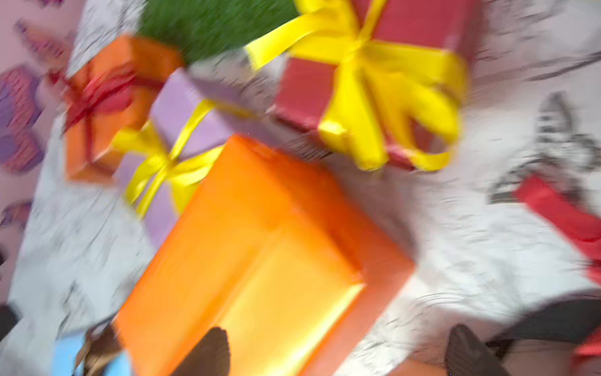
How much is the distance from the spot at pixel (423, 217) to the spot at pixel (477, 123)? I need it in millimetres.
84 mm
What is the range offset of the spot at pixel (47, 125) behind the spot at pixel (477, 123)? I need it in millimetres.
456 mm
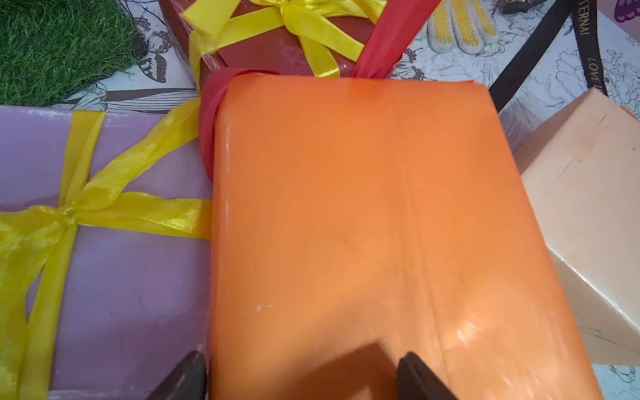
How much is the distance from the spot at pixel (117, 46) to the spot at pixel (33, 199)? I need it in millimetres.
184 mm
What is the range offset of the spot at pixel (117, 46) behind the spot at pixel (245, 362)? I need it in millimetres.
160 mm
